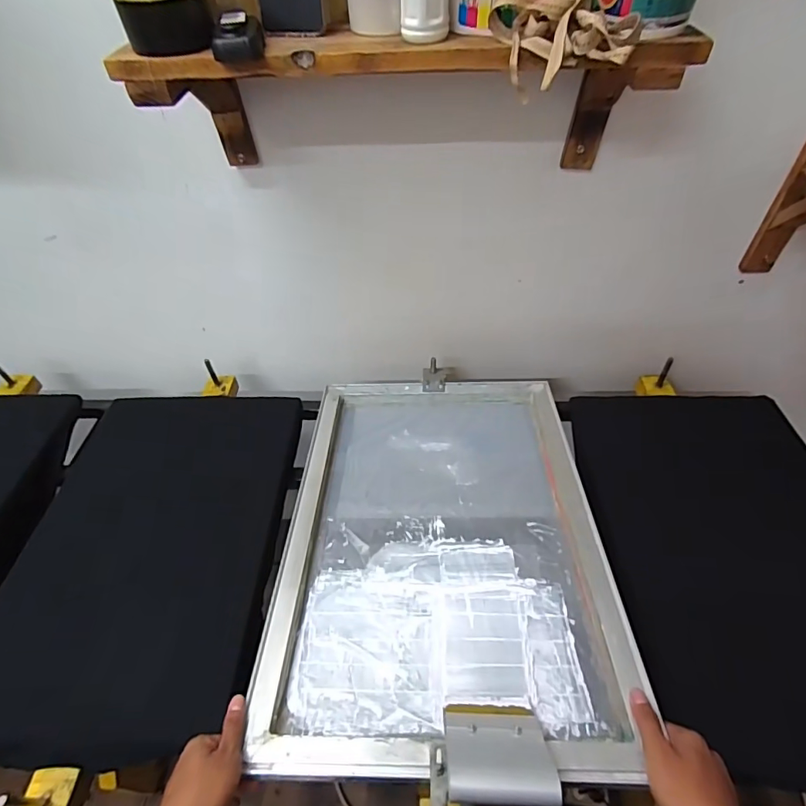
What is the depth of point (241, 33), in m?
0.496
